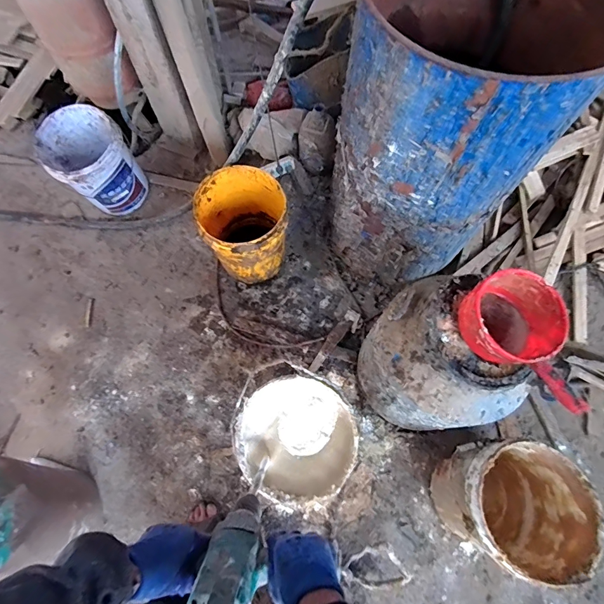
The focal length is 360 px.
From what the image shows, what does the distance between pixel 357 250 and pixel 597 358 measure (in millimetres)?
925

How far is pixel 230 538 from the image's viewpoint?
0.521 meters

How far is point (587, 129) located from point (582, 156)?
0.114 m

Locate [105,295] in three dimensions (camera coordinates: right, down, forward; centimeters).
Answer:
(-77.7, -2.6, 140.5)

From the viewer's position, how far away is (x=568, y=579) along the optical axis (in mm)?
800

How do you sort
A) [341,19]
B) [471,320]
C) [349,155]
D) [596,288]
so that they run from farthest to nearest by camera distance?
[596,288] > [341,19] > [349,155] > [471,320]

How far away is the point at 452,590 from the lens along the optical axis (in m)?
1.063

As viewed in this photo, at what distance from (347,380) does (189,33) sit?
1295mm

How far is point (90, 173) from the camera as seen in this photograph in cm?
125.9

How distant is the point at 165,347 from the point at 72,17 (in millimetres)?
1085

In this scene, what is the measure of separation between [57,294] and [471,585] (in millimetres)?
1718

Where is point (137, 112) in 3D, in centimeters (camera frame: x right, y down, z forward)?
(-71.5, -82.4, 156.7)

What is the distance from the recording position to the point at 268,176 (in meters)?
1.223

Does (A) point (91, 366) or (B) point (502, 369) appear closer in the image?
(B) point (502, 369)

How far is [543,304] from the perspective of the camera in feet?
2.470

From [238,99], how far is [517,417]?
171.2 centimetres

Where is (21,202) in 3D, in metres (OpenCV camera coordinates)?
(-1.247, -0.443, 1.582)

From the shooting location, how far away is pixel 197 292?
1417mm

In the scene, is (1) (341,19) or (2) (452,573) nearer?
(2) (452,573)

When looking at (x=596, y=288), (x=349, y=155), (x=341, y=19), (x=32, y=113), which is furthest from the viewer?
(x=32, y=113)

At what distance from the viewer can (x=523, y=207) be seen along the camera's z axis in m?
1.482

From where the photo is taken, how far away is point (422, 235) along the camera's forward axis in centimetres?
110.2

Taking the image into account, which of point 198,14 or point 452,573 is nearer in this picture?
point 452,573
